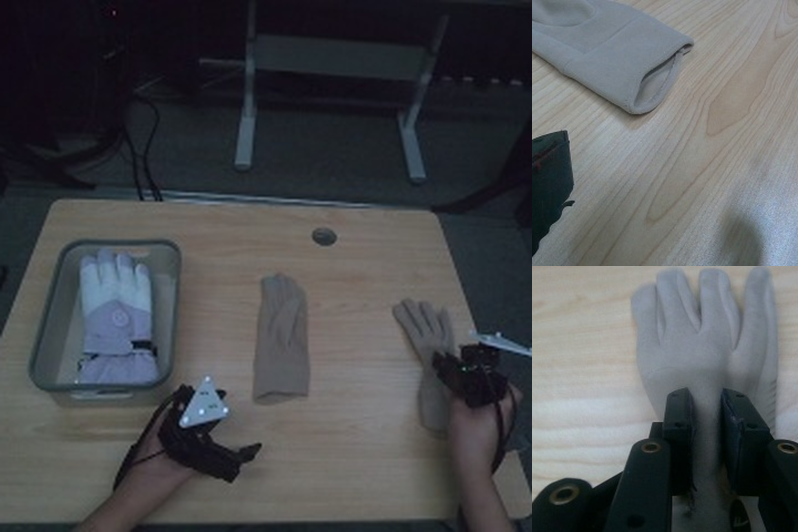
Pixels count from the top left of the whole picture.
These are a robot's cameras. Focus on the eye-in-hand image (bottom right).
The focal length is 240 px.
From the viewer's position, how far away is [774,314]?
144 mm

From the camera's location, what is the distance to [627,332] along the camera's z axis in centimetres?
17.4

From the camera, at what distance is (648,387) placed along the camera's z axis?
129 millimetres

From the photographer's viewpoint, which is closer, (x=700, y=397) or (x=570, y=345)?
(x=700, y=397)

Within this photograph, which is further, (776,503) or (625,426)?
(625,426)

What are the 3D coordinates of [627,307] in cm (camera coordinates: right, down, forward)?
(-2.8, -6.9, 18.6)

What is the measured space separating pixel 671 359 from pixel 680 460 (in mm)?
63

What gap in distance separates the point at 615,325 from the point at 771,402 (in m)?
0.12

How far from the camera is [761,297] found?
0.498 feet

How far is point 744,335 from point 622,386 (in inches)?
3.07

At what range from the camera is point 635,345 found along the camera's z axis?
0.546 ft

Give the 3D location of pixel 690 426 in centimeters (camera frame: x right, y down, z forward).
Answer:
(0.8, 0.9, 7.6)

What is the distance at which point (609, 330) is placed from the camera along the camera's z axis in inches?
7.01

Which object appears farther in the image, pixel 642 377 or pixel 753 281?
pixel 753 281

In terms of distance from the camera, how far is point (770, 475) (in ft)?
0.21

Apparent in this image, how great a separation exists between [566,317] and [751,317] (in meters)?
0.14

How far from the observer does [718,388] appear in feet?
0.35
